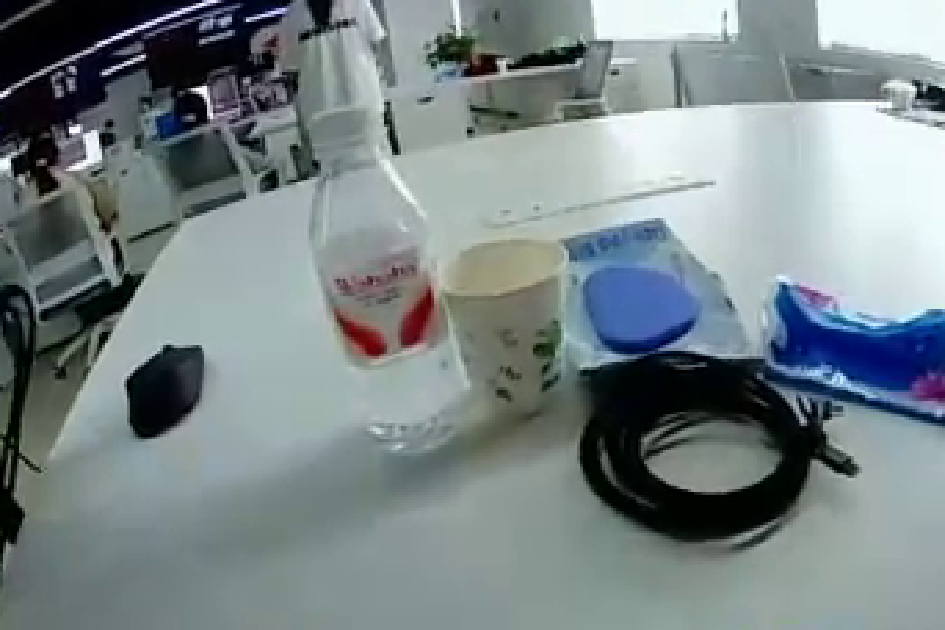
<question>Counting objects from the left edge of the photo, would the blue disc be counted before the black mouse?</question>
<answer>No.</answer>
<question>In which direction, leftward or rightward from the camera, would a sideways sweep of the blue disc bring it into contact with the black mouse?</question>
<answer>Leftward.</answer>
